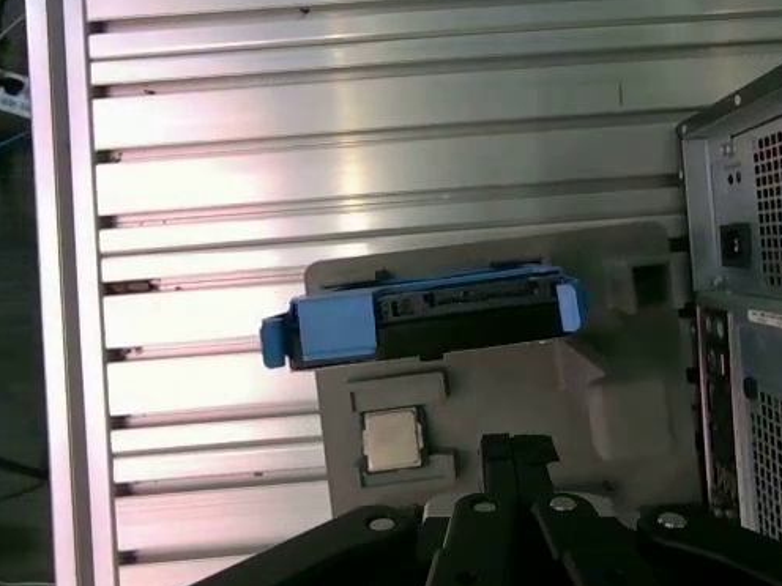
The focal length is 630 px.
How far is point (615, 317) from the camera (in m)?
0.373
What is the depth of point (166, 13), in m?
0.383
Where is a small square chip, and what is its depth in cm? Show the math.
Location: (390, 441)
Edges: (389, 409), (395, 470)
Span in the image = √((395 − 389)² + (470 − 409)²) = 61 px
Actual span ≈ 3.4 cm
Distance from the camera = focal length × actual span / span in the image = 630 × 3.4 / 61 = 35.1 cm
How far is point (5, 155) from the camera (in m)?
1.191
